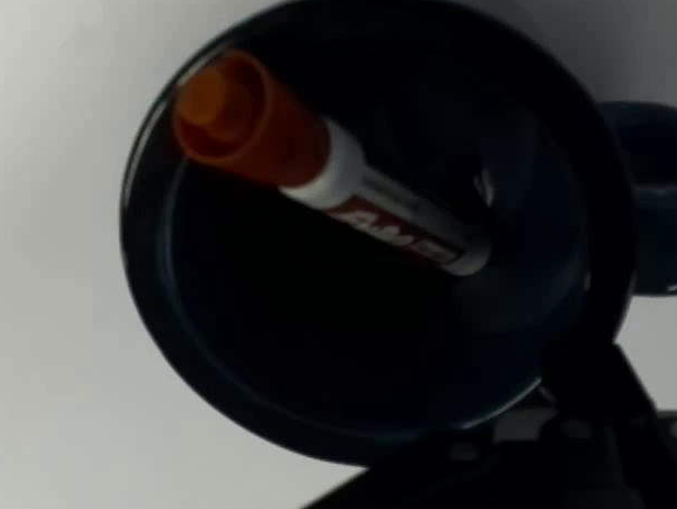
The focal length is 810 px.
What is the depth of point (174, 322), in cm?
16.6
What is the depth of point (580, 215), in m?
0.16
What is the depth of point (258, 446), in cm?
30.3
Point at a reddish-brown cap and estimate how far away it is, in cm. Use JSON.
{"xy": [248, 131], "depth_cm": 12.9}
